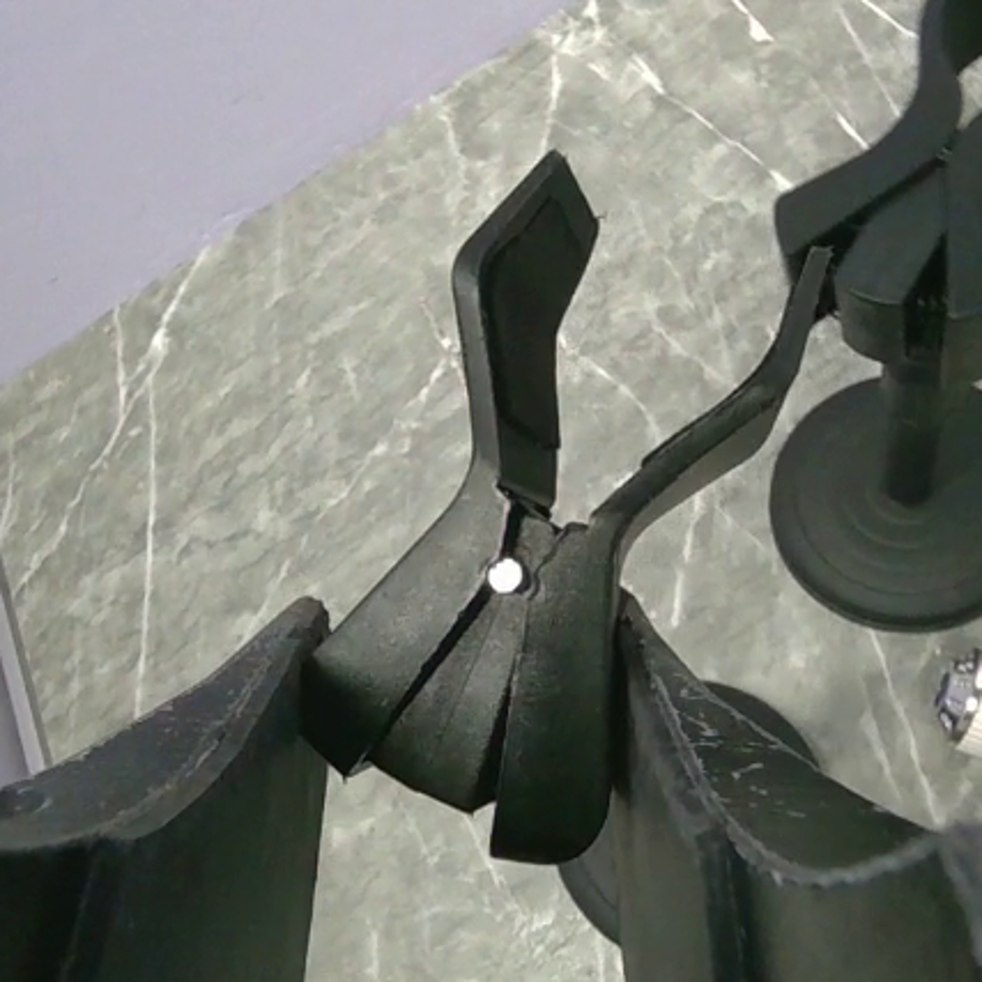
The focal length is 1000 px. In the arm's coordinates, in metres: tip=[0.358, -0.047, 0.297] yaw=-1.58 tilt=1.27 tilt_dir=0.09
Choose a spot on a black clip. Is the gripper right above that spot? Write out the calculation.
Black clip: pixel (463, 679)
Spot straight below the gripper: (478, 628)
Error right in the picture: about 0.007 m
Error up in the picture: about -0.012 m
Picture right, in the arm's axes = (cos(yaw), sin(yaw)) = (cos(-1.58), sin(-1.58)) = (-0.009, -1.000)
Picture up, in the arm's axes = (-sin(yaw), cos(yaw)) = (1.000, -0.009)
Move = error right * picture right + error up * picture up = 0.007 * (-0.009, -1.000) + (-0.012) * (1.000, -0.009) = (-0.012, -0.007) m
New position = tip + move = (0.358, -0.047) + (-0.012, -0.007) = (0.346, -0.054) m
Distance to move = sqrt((-0.012)^2 + (-0.007)^2) = 0.014 m
Lined up (within 0.02 m)? 0.014 < 0.02, so yes
